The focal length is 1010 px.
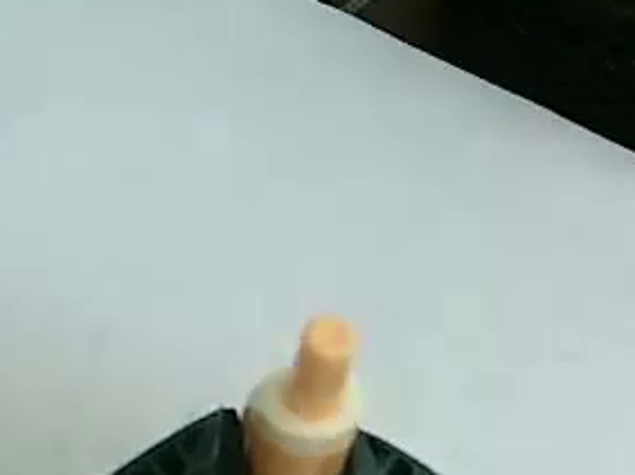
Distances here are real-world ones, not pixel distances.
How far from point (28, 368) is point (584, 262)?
23.0 centimetres

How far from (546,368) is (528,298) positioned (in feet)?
0.111

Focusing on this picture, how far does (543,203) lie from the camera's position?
0.448 m

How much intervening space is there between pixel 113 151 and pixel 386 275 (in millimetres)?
132

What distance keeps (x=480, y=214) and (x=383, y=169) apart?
48 mm

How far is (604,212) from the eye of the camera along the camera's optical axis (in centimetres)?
44.7

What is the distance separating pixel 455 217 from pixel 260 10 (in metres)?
0.155

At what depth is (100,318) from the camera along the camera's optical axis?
391 millimetres

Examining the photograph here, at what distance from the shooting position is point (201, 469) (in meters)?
0.122

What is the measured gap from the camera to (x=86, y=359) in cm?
37.9

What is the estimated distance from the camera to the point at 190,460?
0.125 meters

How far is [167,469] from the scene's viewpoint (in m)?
0.126

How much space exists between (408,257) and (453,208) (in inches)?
1.41

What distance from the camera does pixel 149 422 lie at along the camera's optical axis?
0.364 metres

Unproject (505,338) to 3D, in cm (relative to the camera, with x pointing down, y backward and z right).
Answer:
(4.0, -40.1, 7.5)

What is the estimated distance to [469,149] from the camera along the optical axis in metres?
0.465

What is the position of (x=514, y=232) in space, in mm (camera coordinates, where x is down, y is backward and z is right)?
(-2, -436, 85)

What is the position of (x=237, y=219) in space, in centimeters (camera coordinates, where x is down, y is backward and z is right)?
(-0.8, -42.8, -3.4)
